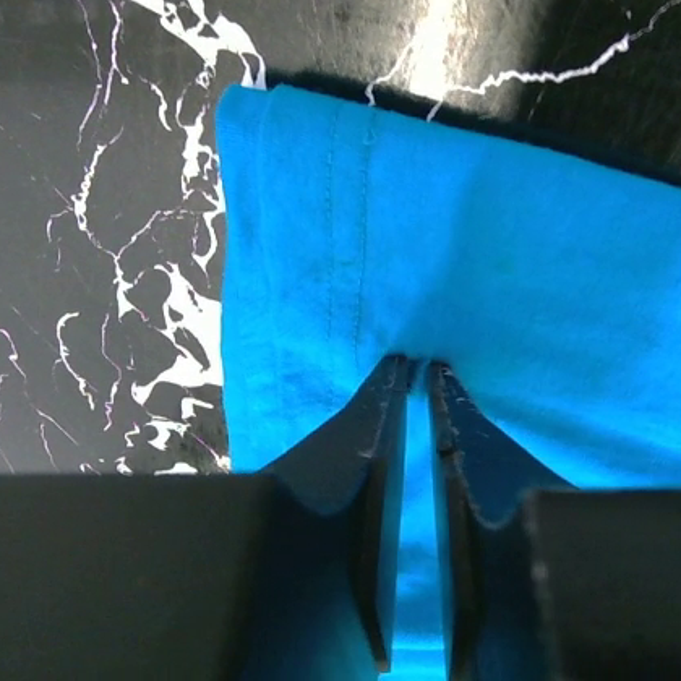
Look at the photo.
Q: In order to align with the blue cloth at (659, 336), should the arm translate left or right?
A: right
